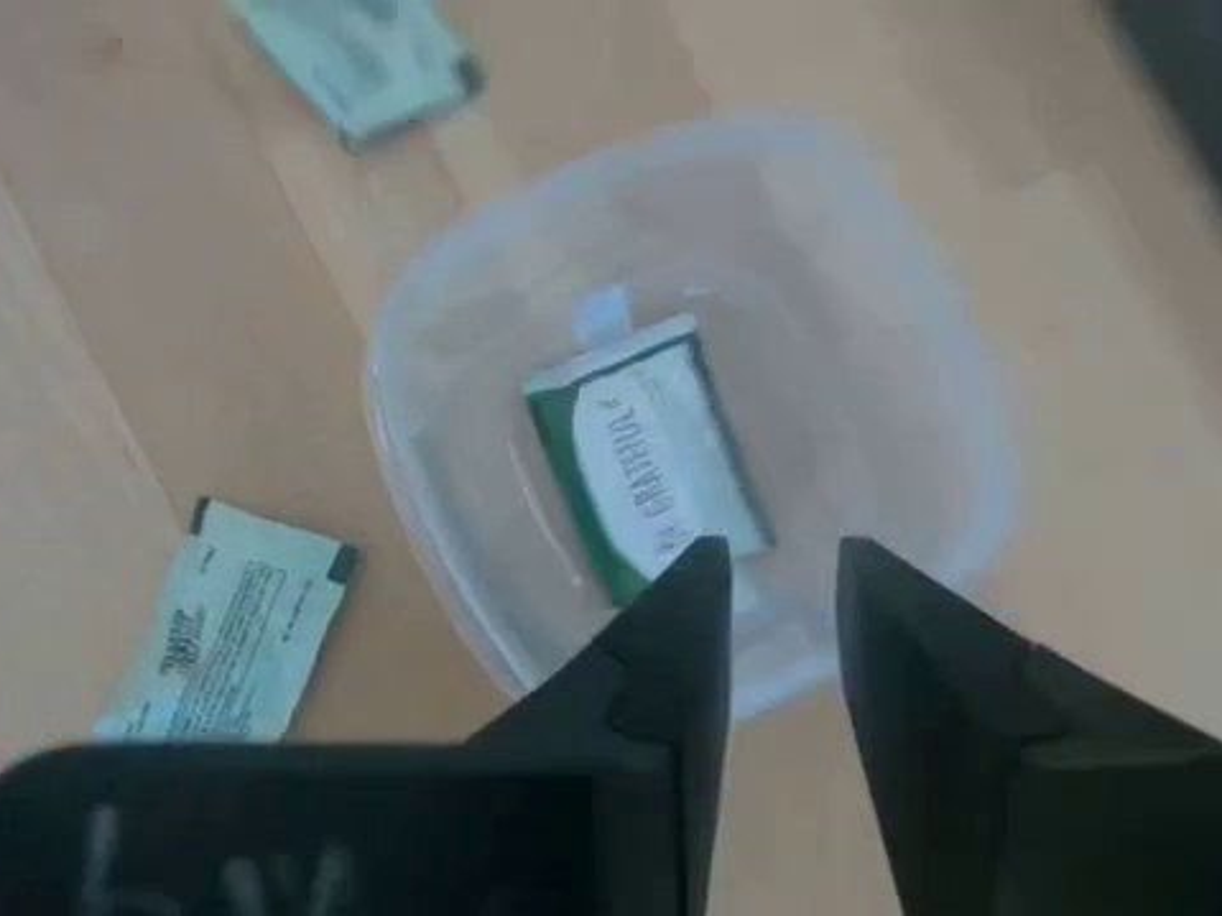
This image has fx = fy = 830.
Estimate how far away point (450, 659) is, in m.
0.163
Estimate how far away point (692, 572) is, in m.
0.091
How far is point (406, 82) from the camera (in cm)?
17.5
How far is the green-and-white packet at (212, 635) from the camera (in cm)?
15.7
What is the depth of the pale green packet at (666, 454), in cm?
16.5
